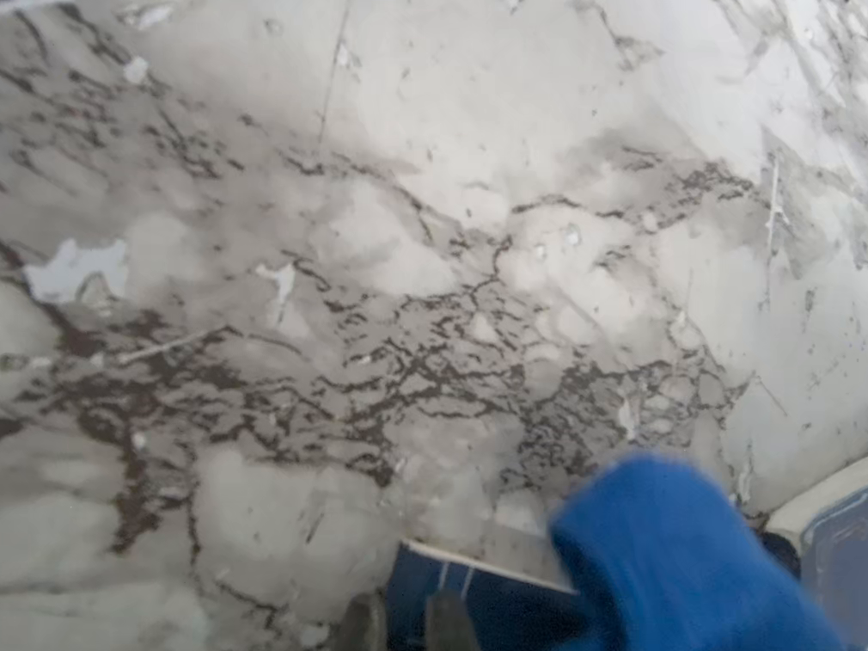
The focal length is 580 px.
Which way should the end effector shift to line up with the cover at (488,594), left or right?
right
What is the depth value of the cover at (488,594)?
approx. 3.8 inches
